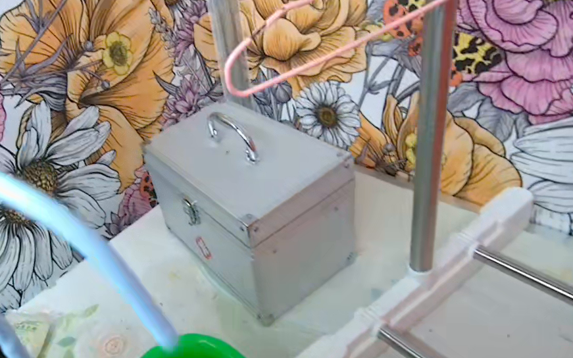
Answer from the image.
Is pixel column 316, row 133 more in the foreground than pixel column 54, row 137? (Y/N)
N.
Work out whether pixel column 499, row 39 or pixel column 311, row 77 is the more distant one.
Pixel column 311, row 77.
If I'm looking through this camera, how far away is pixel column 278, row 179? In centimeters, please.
52 centimetres.
